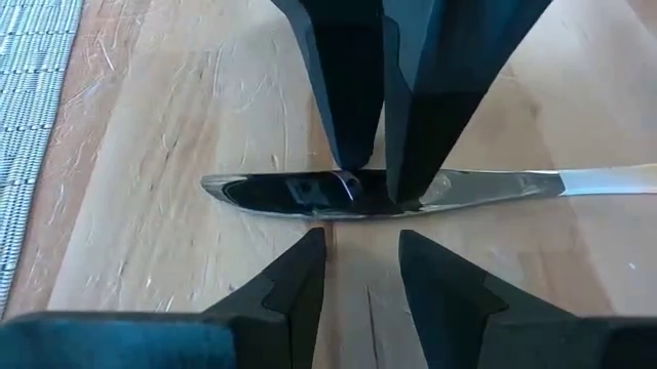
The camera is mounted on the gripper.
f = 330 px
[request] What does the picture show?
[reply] Dark gripper fingers are positioned over a shiny metal table knife lying on a wooden surface, with a woven mat at the left edge.
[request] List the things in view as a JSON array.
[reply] ["knife", "wooden surface", "woven mat", "gripper fingers"]
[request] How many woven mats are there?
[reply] One
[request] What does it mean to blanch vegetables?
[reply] Boil briefly, then cool in ice water
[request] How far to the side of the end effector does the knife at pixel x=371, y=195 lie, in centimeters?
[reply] 0.4cm right
